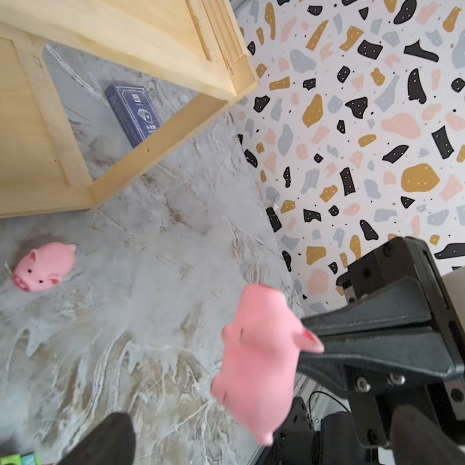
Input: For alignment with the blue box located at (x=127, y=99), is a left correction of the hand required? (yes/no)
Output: yes
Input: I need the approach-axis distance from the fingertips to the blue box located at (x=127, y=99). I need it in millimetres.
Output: 386 mm
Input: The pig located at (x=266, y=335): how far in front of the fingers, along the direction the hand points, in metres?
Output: 0.017 m
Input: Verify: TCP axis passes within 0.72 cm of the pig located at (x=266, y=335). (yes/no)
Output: no
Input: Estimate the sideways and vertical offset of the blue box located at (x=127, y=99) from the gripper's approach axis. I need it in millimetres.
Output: 177 mm to the left, 66 mm up
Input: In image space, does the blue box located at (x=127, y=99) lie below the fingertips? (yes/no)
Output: no
